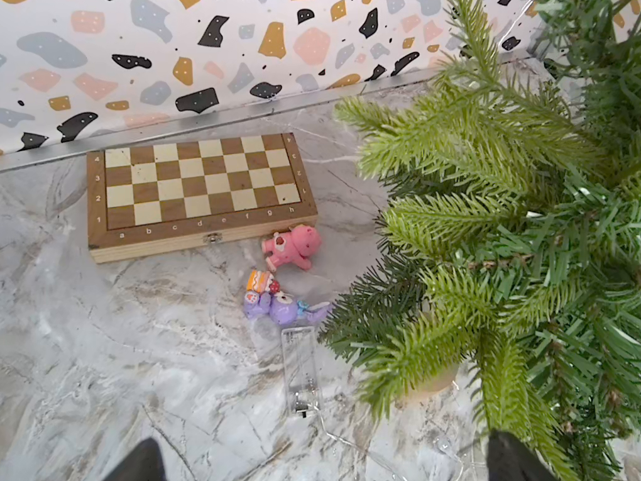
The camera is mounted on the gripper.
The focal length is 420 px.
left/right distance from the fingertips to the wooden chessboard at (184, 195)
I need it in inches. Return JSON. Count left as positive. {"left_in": 6.3}
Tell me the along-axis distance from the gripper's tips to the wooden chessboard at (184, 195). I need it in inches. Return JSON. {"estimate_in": 14.3}
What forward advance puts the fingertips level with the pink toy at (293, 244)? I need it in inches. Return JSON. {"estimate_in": 13.5}
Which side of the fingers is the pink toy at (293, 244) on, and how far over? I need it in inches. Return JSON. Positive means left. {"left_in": 1.6}
